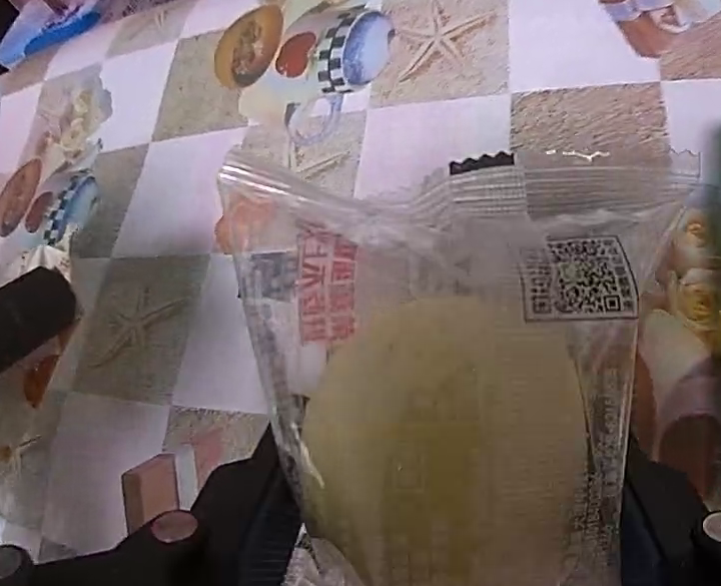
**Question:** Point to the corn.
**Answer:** not found

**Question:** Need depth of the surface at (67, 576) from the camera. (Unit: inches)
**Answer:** 3.0

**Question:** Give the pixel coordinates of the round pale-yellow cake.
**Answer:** (447, 424)

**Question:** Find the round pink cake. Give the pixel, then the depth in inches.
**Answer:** can't see any round pink cake

